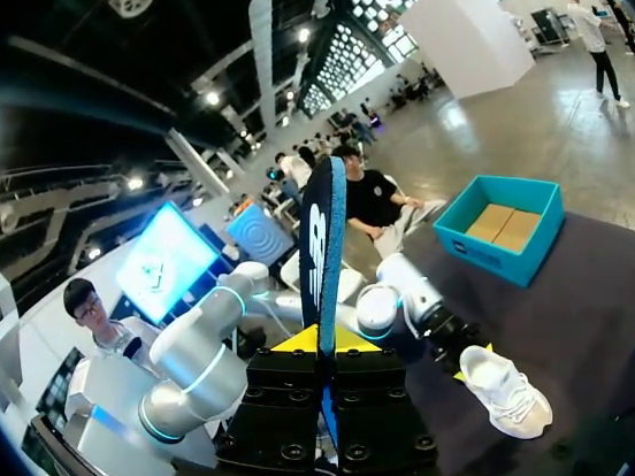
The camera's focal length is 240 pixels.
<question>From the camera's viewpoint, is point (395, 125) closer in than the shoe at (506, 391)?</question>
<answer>No</answer>
